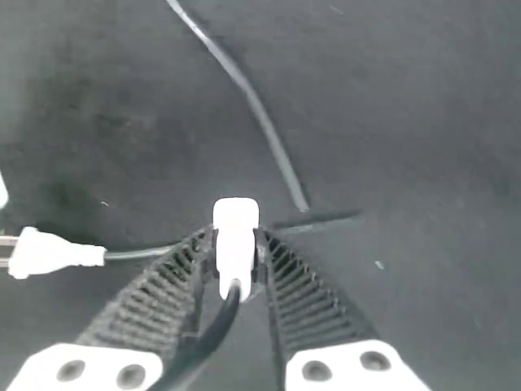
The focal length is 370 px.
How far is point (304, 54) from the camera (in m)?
0.163
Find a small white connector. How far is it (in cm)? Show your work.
Pixel: (237, 225)
Opposite edges: (231, 284), (237, 197)
Span in the image = √((237 − 231)² + (284 − 197)²) = 87 px
Real span ≈ 3.0 cm
Distance = focal length × real span ÷ span in the image = 370 × 3.0 ÷ 87 = 12.8 cm
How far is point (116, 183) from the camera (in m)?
0.179
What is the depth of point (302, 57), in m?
0.163
